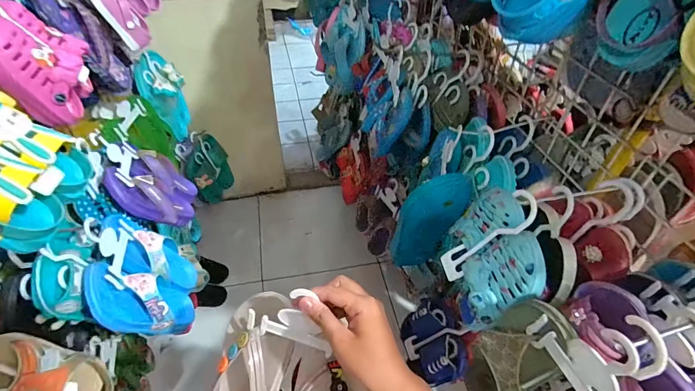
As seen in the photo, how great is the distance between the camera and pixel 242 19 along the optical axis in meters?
0.975

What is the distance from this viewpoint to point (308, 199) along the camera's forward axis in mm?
1476

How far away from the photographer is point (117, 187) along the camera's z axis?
1.911 ft

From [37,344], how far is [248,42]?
85.9cm

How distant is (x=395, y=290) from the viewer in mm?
1172

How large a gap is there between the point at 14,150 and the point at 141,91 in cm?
56.2

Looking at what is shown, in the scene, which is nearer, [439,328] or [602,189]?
[602,189]

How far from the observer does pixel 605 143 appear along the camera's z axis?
543 mm

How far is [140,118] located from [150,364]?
22.10 inches

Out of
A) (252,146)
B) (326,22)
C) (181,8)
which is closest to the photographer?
(181,8)

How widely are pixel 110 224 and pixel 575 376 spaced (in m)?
0.621

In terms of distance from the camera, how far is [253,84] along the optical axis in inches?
44.95

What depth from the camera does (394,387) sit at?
0.296 metres

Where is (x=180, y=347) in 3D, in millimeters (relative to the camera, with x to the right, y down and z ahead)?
(-496, 450, 1058)

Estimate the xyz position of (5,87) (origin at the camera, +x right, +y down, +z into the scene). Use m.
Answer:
(-0.421, -0.133, 0.440)

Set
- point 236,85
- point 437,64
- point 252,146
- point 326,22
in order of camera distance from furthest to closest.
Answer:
point 252,146 > point 236,85 > point 326,22 > point 437,64

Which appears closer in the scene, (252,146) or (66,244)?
(66,244)

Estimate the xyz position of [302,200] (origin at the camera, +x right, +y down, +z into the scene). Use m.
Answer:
(-0.186, 0.019, 1.473)

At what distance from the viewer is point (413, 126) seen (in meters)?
0.680

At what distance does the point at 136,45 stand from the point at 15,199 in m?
0.425

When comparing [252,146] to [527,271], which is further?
[252,146]

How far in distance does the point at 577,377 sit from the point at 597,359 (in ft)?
0.101

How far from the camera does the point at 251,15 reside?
97.3 cm
